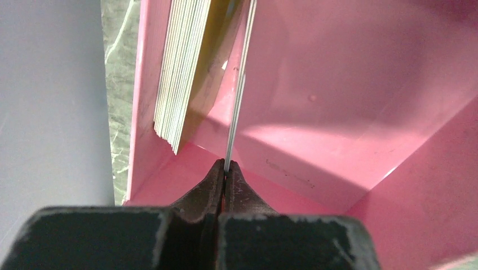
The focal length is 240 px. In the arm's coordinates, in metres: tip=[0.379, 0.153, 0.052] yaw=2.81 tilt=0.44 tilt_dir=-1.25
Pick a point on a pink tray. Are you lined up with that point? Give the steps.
Pink tray: at (355, 146)
Going straight down, the gripper lands at: (243, 135)
Error right in the image ≈ 0.076 m
Error up in the image ≈ 0.006 m (as if seen from straight overhead; perspective puts the point's pixel below the landing spot)
Image right, in the arm's axes = (cos(yaw), sin(yaw)) = (cos(2.81), sin(2.81)) = (-0.946, 0.326)
Image up, in the arm's axes = (-sin(yaw), cos(yaw)) = (-0.326, -0.946)
Move = error right × image right + error up × image up = 0.076 × (-0.946, 0.326) + 0.006 × (-0.326, -0.946) = (-0.074, 0.019) m
Goal = tip + move = (0.379, 0.153) + (-0.074, 0.019) = (0.305, 0.172) m
Distance to move = √((-0.074)² + 0.019²) = 0.076 m
Lined up (within 0.02 m)? 0.076 ≥ 0.02, so no
